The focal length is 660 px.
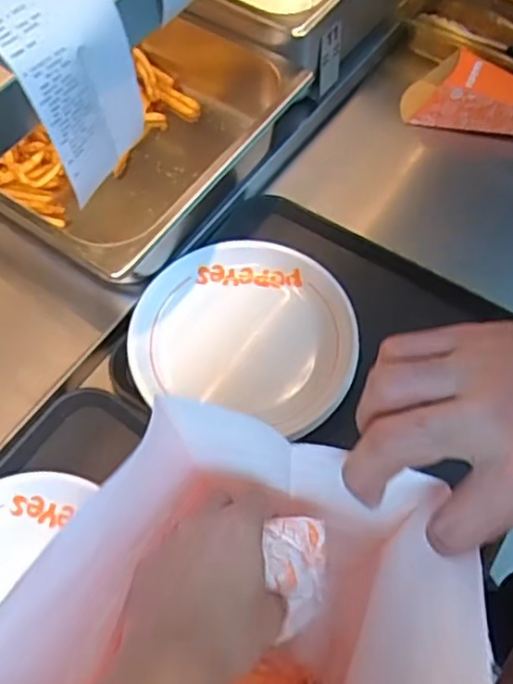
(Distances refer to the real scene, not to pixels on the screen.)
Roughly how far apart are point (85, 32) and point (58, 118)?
0.169 ft

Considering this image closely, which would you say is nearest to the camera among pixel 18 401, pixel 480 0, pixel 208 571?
pixel 208 571

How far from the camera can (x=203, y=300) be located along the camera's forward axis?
71.4 cm

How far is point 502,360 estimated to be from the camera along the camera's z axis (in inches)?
10.83

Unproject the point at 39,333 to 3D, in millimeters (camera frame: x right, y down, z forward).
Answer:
(-229, -10, 697)

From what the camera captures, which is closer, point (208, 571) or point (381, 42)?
point (208, 571)

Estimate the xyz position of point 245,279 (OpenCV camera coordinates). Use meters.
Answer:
(-0.012, -0.069, 0.709)

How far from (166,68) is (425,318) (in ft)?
1.469

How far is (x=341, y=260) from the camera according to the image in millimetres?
754

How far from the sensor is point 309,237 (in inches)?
29.83

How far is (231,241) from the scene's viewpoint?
702 mm

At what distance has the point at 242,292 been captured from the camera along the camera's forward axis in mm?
714

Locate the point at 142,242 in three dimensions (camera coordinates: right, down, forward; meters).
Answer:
(-0.104, -0.091, 0.596)

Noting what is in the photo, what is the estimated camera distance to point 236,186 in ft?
2.540

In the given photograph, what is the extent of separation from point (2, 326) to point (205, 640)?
0.469 meters

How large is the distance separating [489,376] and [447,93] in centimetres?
64.5

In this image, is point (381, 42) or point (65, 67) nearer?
point (65, 67)

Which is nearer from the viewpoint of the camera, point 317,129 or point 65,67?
point 65,67

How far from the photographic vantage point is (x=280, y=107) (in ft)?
2.181

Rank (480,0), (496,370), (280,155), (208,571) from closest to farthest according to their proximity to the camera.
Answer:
(496,370), (208,571), (280,155), (480,0)

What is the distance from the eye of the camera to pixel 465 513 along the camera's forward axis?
0.265m

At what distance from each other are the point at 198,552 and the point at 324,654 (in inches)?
10.62

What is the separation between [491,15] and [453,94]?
20.8 centimetres
